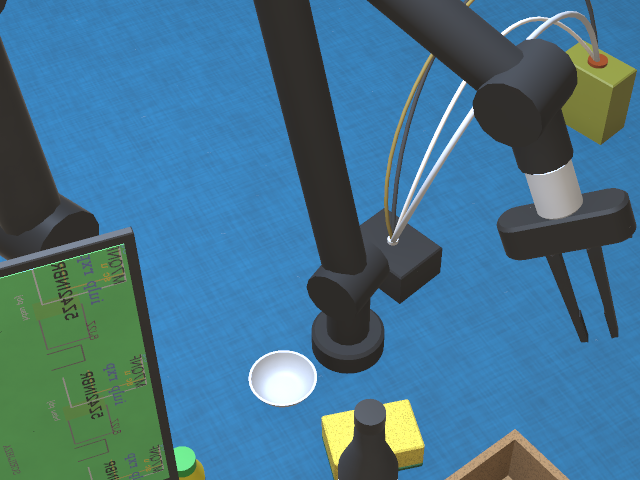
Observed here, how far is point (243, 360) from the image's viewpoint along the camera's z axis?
1447mm

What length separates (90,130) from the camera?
1.735m

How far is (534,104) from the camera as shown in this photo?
1010 millimetres

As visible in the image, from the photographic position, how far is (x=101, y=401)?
3.440 feet

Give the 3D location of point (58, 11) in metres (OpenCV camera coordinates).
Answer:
(-0.424, -0.370, 1.933)

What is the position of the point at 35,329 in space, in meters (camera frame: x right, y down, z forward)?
(-0.228, 0.072, 0.954)

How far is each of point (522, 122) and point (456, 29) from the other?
3.87 inches

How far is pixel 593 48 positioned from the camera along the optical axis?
63.83 inches

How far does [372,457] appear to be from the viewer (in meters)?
1.144

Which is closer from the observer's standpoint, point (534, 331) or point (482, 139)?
point (534, 331)

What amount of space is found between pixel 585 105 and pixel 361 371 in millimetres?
536

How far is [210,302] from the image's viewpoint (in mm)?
1510

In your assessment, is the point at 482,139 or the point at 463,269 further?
the point at 482,139

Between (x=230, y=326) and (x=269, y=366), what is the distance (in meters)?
0.089

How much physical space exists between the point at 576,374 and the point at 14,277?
29.97 inches

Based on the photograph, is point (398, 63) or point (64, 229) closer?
point (64, 229)

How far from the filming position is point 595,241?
1.102 meters
